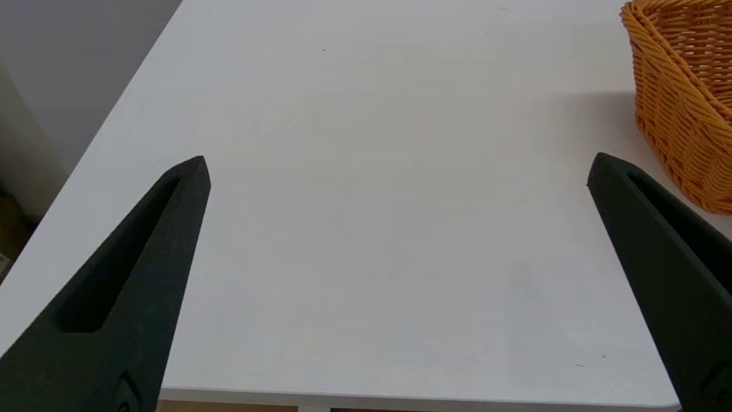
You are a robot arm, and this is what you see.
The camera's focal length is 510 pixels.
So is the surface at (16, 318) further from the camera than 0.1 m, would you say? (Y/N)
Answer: Y
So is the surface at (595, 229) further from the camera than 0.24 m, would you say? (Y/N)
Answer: Y
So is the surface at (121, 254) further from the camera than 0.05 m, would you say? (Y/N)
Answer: Y
